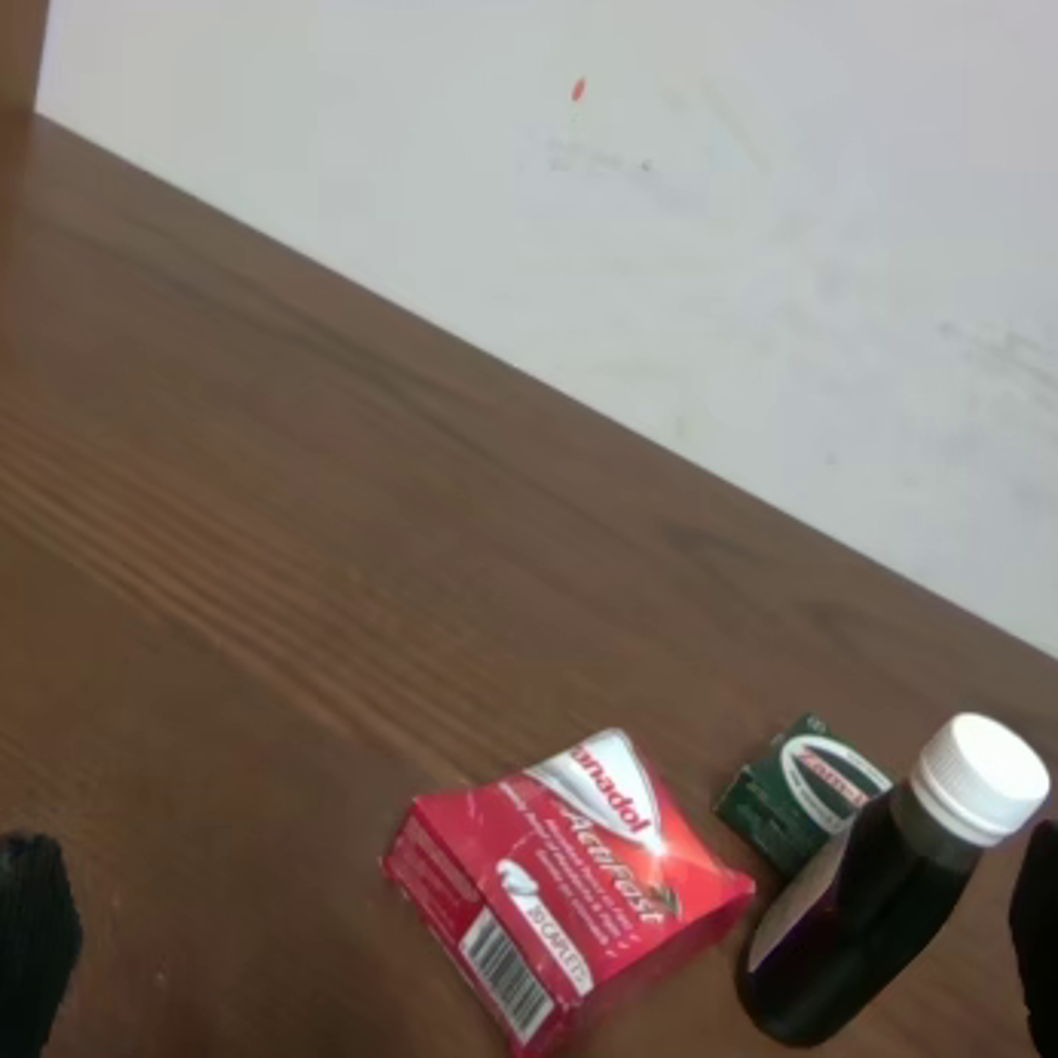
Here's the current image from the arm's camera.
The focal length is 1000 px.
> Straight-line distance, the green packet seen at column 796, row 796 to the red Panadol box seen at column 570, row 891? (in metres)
Somewhere around 0.12 m.
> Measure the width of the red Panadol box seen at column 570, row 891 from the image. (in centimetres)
Around 8 cm, I'd say.
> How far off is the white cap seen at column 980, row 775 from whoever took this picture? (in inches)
Roughly 10 in.
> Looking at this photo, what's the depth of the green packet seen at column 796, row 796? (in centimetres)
Maybe 36 cm.
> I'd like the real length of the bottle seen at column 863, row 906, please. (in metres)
It's about 0.12 m long.
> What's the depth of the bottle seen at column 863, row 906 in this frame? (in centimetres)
I'd estimate 27 cm.
